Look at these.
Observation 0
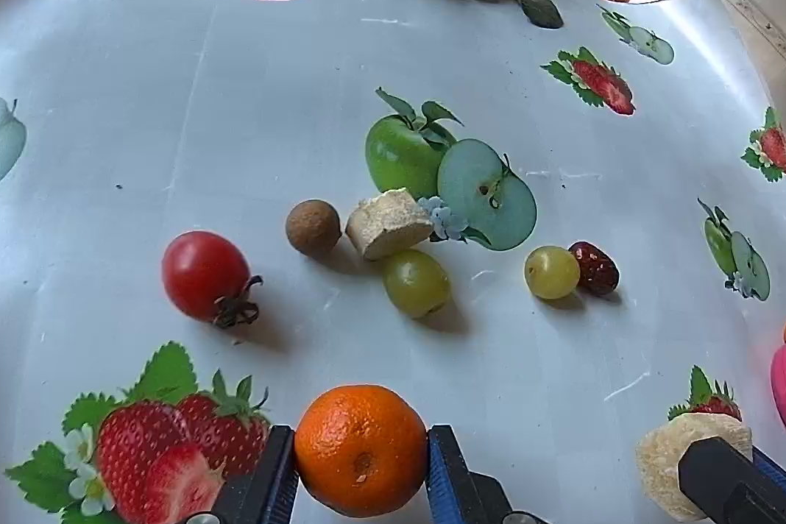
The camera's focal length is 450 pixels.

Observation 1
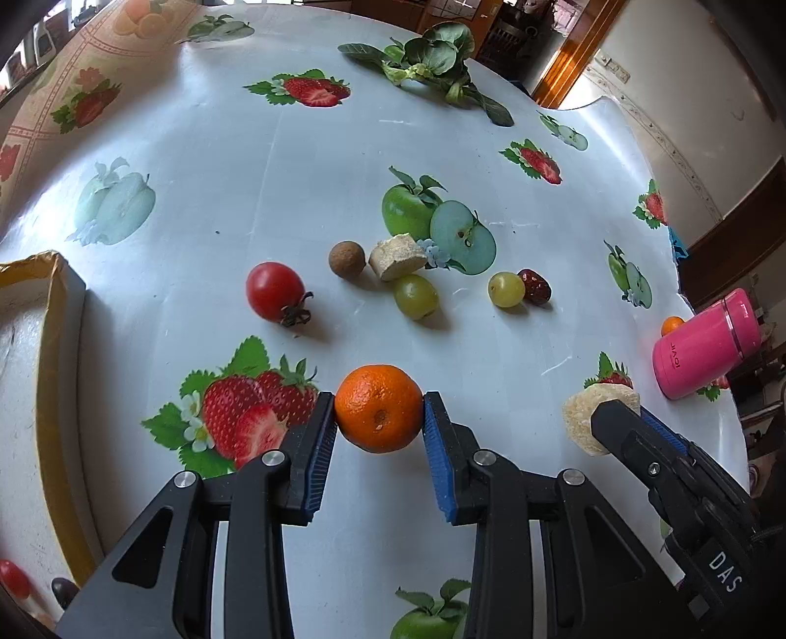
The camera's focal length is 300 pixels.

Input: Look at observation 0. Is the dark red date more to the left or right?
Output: right
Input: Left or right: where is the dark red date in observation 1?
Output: right
